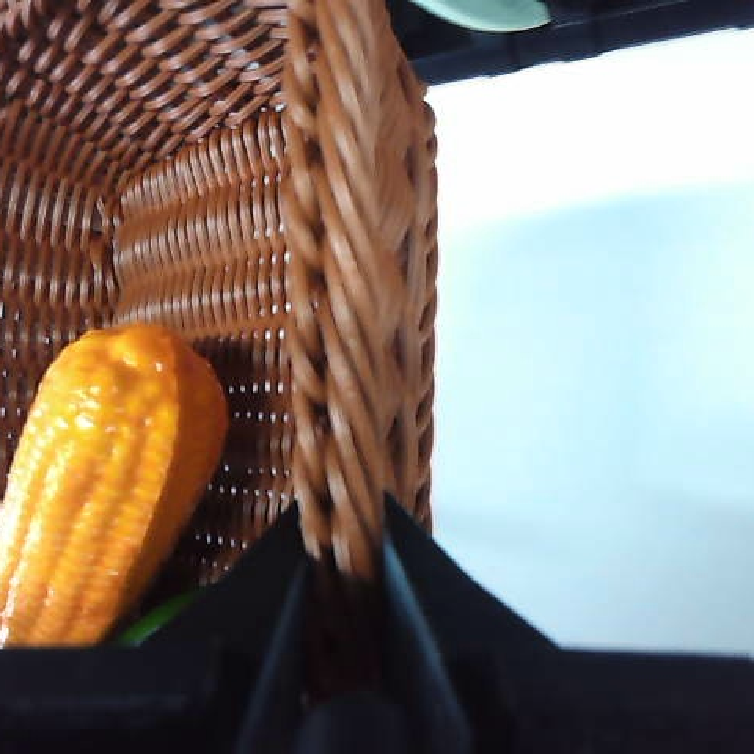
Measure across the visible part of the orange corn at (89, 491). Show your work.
Real size ≈ 4.7 cm
Edge pixels: (12, 464), (184, 525)
Apparent size = √((184 - 12)² + (525 - 464)²) = 182 px
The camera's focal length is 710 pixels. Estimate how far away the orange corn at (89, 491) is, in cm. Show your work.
Depth = focal length × real size / apparent size = 710 × 4.7 / 182 = 18.3 cm
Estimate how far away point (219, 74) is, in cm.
21.2
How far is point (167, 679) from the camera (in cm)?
5.5
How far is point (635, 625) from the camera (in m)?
0.273
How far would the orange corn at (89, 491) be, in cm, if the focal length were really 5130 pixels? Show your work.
Depth = focal length × real size / apparent size = 5130 × 4.7 / 182 = 132.5 cm
